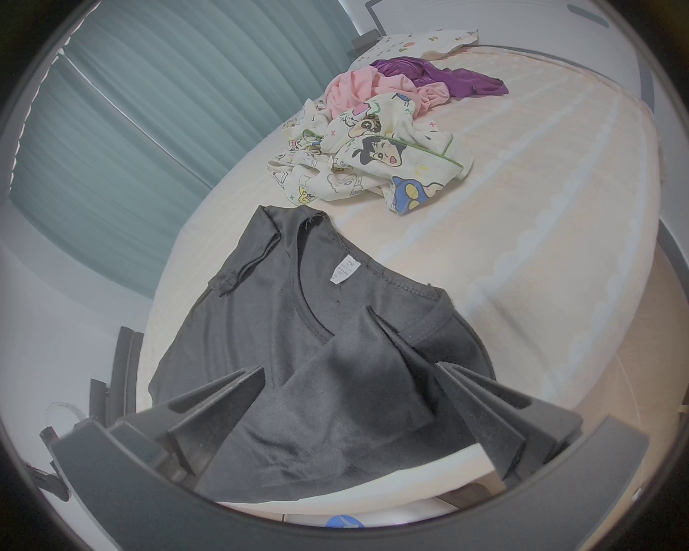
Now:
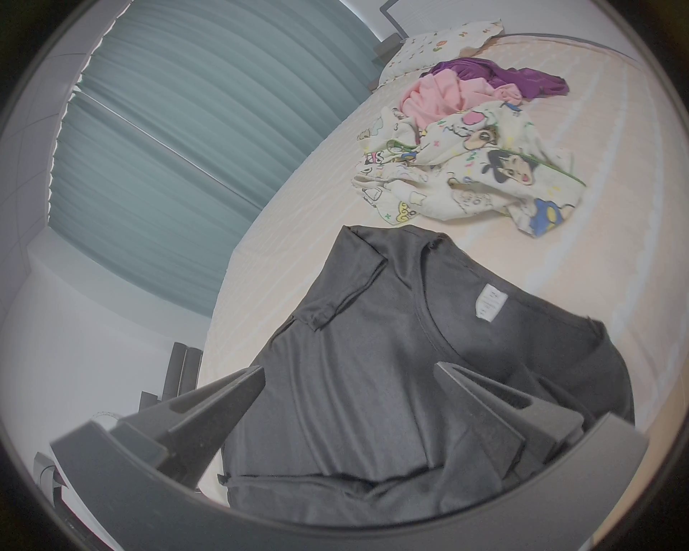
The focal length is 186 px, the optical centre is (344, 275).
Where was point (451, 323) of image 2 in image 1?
[312, 287]
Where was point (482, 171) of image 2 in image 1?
[352, 155]
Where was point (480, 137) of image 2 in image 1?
[362, 125]
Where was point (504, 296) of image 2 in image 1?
[357, 264]
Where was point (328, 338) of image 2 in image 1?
[230, 303]
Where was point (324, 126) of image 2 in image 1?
[286, 110]
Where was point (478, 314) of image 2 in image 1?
[331, 279]
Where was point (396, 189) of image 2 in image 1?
[295, 173]
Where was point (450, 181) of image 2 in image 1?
[334, 166]
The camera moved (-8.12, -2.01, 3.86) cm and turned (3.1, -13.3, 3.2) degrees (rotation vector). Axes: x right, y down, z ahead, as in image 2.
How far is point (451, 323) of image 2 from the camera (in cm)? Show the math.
Same point in image 1: (312, 287)
Lens distortion: too large to triangulate
Depth ≈ 14.6 cm
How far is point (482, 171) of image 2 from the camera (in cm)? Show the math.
Same point in image 1: (352, 155)
Lens distortion: too large to triangulate
Depth ≈ 12.7 cm
